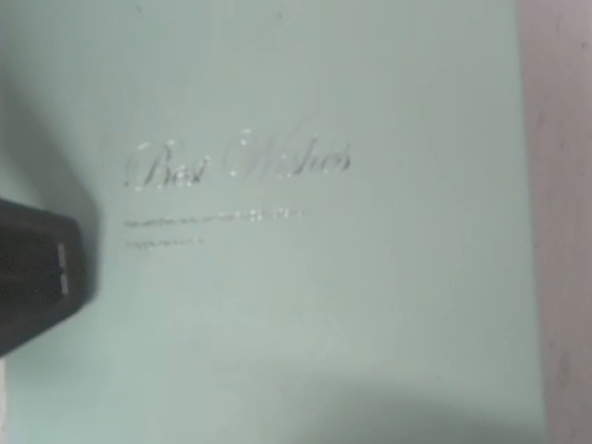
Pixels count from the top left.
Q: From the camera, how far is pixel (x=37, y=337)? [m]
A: 0.088 m
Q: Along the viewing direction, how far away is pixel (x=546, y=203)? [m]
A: 0.098 m
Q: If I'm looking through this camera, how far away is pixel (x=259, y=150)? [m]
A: 0.080 m
